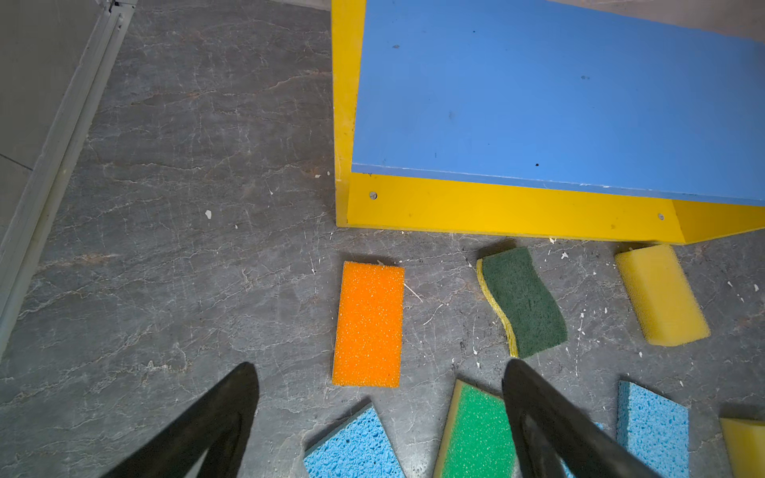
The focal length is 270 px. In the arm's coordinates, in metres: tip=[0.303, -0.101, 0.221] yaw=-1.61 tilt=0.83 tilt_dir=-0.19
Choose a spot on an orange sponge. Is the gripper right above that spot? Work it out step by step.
Orange sponge: at (368, 322)
Where the gripper would land: (353, 349)
Error right in the image ≈ 0.015 m
Error up in the image ≈ 0.025 m
Image right, in the arm's axes = (cos(yaw), sin(yaw)) = (cos(-1.61), sin(-1.61)) = (-0.039, -0.999)
Image up, in the arm's axes = (-sin(yaw), cos(yaw)) = (0.999, -0.039)
Move = error right × image right + error up × image up = 0.015 × (-0.039, -0.999) + 0.025 × (0.999, -0.039) = (0.024, -0.016) m
Target = tip + move = (0.303, -0.101) + (0.024, -0.016) = (0.327, -0.117) m
Length of the move = √(0.024² + (-0.016)²) = 0.029 m
Lined up (within 0.02 m)? 0.029 ≥ 0.02, so no
